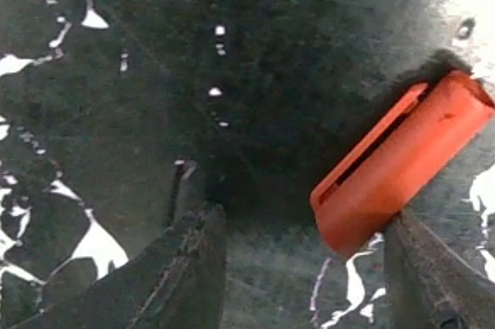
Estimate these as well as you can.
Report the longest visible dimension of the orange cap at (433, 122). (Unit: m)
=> It comes to about 0.042m.
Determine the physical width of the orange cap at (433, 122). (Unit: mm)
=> It's about 14mm across.
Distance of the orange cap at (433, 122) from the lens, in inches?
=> It's roughly 5.2in from the lens.
